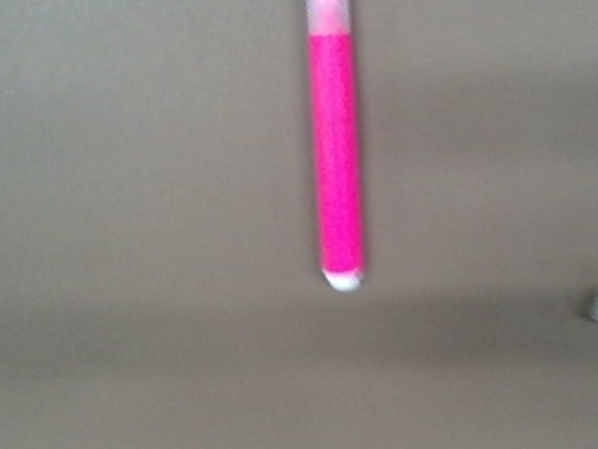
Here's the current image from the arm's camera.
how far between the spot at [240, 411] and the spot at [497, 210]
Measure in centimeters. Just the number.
14.3

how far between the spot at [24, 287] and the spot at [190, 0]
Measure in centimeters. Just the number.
13.9

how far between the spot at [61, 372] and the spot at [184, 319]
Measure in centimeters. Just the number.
6.3

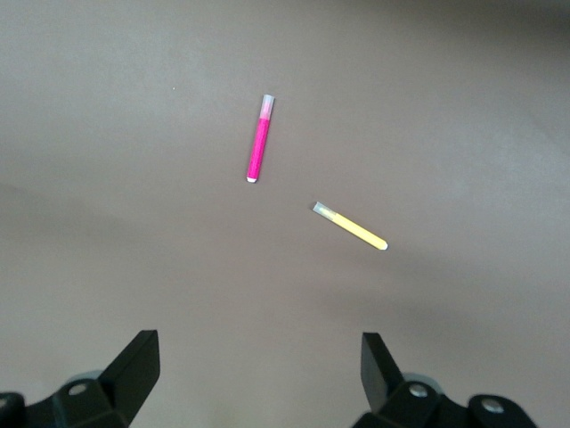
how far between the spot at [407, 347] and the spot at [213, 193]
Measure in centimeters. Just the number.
41.7

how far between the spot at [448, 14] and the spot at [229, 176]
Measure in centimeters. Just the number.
40.1

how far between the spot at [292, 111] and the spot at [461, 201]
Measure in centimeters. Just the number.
29.9

